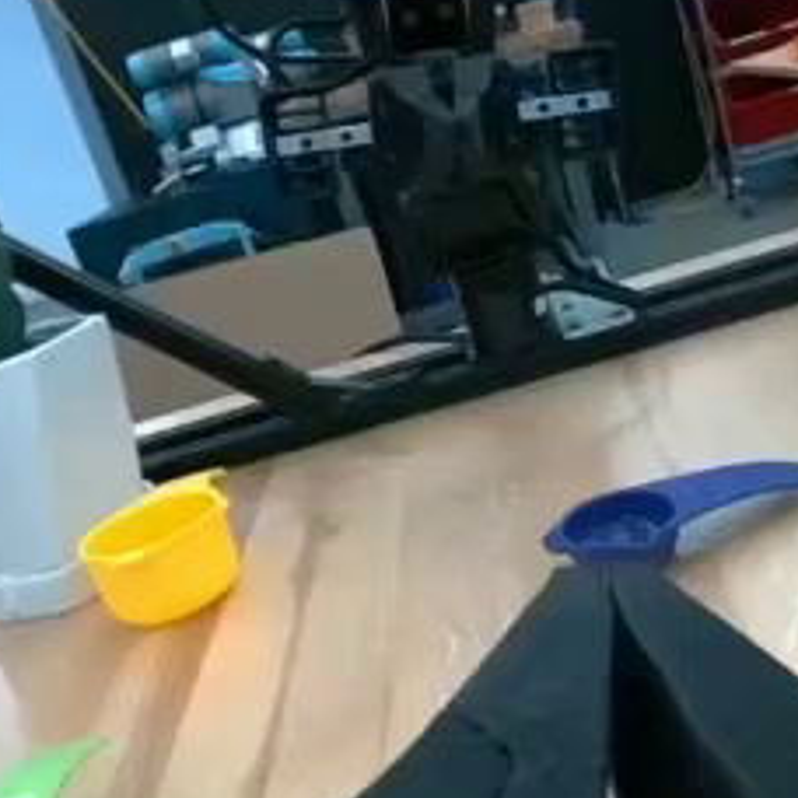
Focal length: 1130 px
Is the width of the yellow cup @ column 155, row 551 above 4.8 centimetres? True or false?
true

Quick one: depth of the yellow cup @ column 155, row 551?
~0.552 metres

